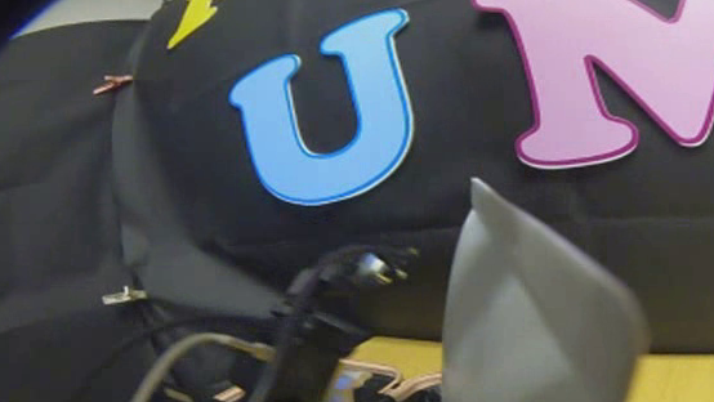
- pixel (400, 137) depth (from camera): 48.9 cm
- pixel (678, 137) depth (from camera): 26.5 cm
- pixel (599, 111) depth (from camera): 31.6 cm
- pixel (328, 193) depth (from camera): 59.6 cm
